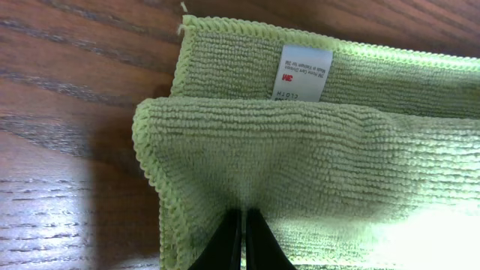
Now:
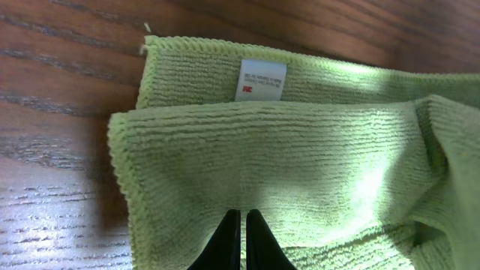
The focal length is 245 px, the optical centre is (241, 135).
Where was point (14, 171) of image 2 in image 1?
[48, 162]
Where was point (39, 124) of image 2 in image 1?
[74, 112]
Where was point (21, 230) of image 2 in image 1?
[53, 225]
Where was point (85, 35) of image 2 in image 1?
[125, 20]
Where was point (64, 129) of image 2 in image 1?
[99, 119]
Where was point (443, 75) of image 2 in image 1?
out of view
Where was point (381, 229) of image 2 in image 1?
hidden
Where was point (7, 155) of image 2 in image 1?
[41, 145]
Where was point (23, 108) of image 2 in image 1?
[60, 95]
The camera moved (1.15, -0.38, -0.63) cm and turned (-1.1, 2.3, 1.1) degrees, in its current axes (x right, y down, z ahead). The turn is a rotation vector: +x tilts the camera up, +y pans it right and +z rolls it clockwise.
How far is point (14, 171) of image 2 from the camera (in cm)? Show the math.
Same point in image 1: (48, 162)
Lens distortion: small
Without the rotation = (48, 162) rotated by (1.1, -2.3, -1.1) degrees = (33, 162)
Shift in x = 33 - 14 = 19 px
Pixels from centre = 33 - 241 = -208 px
Depth = (focal length * move right - pixels from centre * move ahead) / shift = (245 * 1.15 - (-208) * (-0.63)) / 19 = (281.75 - 131.04) / 19 = 150.71 / 19 = 7.9 cm
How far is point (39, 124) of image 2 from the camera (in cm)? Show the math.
Same point in image 1: (74, 112)
Lens distortion: small
Without the rotation = (74, 112) rotated by (1.1, -2.3, -1.1) degrees = (58, 110)
Shift in x = 58 - 39 = 19 px
Pixels from centre = 58 - 241 = -183 px
Depth = (focal length * move right - pixels from centre * move ahead) / shift = (245 * 1.15 - (-183) * (-0.63)) / 19 = (281.75 - 115.29) / 19 = 166.46 / 19 = 8.8 cm
